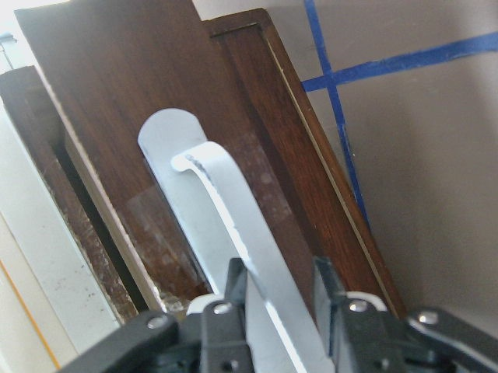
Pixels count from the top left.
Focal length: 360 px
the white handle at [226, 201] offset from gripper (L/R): 0.022 m to the left.
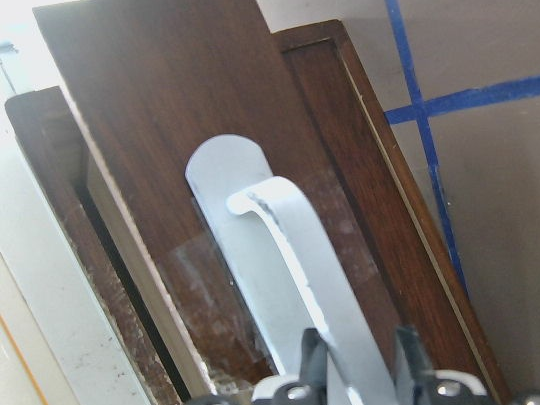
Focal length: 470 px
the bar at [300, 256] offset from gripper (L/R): 0.019 m to the left.
